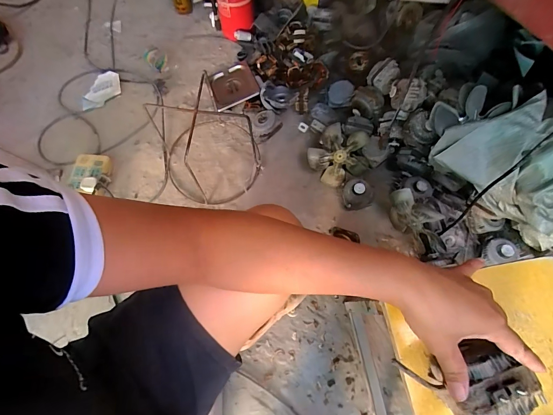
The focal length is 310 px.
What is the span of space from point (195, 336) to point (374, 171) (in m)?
0.771

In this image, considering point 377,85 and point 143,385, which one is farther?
point 377,85

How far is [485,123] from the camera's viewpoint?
0.672m

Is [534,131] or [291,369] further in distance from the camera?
[291,369]

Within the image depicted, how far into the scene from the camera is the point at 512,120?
0.650 meters

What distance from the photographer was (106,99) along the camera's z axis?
1.011 m

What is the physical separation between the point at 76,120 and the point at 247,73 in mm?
579

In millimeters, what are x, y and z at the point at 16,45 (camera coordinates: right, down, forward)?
(-900, -562, 1068)

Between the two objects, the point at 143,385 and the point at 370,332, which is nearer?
the point at 143,385

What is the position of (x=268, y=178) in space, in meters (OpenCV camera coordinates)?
(-0.025, -0.092, 0.988)

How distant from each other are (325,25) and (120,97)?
0.732 meters

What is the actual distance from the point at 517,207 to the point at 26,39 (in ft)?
5.158

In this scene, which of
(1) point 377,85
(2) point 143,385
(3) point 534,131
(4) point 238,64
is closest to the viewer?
(2) point 143,385

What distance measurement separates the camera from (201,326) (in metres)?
0.358

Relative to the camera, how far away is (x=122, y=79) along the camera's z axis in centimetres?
104.9

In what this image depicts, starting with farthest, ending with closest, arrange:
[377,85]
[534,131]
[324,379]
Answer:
[377,85] > [324,379] > [534,131]

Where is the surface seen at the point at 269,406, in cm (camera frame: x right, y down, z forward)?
(-1.6, 47.0, 72.9)

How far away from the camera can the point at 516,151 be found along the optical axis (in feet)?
2.173

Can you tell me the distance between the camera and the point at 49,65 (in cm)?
108.8

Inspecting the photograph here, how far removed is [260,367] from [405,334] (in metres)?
0.483

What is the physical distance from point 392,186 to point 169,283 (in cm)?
77.2

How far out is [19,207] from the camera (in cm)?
18.0

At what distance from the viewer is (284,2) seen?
1.192 m
